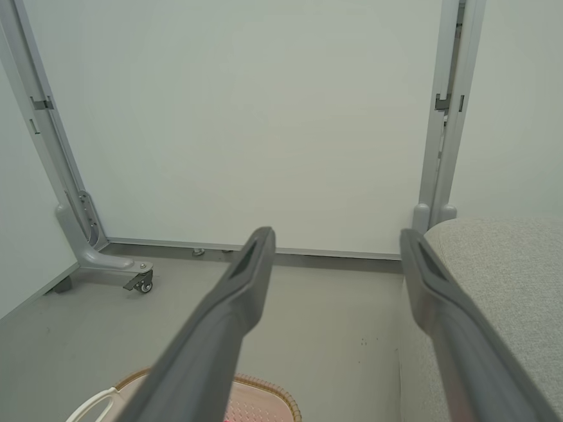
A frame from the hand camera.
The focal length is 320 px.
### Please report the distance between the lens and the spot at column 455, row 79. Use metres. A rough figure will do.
Around 0.62 metres.

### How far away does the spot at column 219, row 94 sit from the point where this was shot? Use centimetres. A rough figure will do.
Looks like 77 centimetres.

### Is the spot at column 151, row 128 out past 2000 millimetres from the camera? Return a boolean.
False

